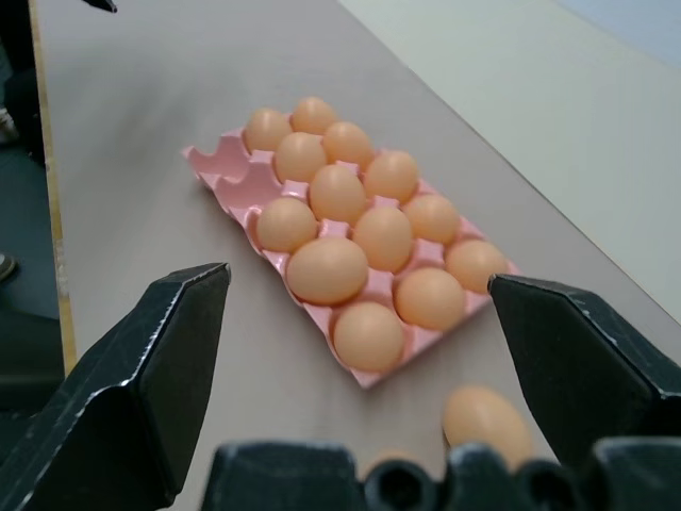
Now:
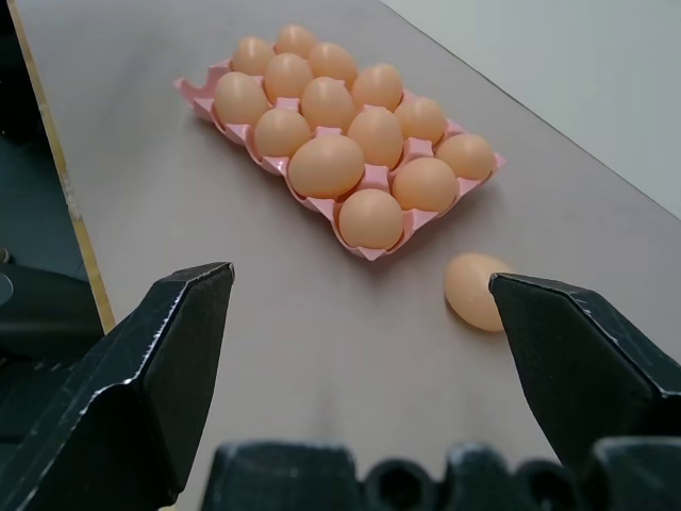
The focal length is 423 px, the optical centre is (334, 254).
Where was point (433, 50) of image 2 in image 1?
[454, 127]
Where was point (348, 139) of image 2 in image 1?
[353, 245]
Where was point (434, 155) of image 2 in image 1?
[444, 264]
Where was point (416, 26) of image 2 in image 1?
[439, 98]
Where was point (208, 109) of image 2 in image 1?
[212, 186]
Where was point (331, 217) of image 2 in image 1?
[326, 331]
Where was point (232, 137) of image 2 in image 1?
[234, 219]
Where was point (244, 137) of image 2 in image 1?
[245, 225]
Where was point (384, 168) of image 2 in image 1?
[389, 275]
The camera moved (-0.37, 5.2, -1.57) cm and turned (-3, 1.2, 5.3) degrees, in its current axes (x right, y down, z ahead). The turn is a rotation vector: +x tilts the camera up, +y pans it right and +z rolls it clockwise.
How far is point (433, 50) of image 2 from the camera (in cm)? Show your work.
Match in image 1: (454, 127)
Lens distortion: small
Without the rotation = (454, 127) rotated by (3, -1.2, -5.3) degrees = (433, 93)
Disparity in y = 93 - 50 = 43 px
Pixels from centre = 93 - 254 = -161 px
Depth = (focal length * move down - pixels from centre * move ahead) / disparity = (423 * 5.2 - (-161) * (-1.57)) / 43 = (2199.6 - 252.77) / 43 = 1946.83 / 43 = 45.3 cm
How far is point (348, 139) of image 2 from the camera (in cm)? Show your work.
Match in image 1: (353, 245)
Lens distortion: small
Without the rotation = (353, 245) rotated by (3, -1.2, -5.3) degrees = (342, 222)
Disparity in y = 222 - 139 = 83 px
Pixels from centre = 222 - 254 = -32 px
Depth = (focal length * move down - pixels from centre * move ahead) / disparity = (423 * 5.2 - (-32) * (-1.57)) / 83 = (2199.6 - 50.24) / 83 = 2149.36 / 83 = 25.9 cm
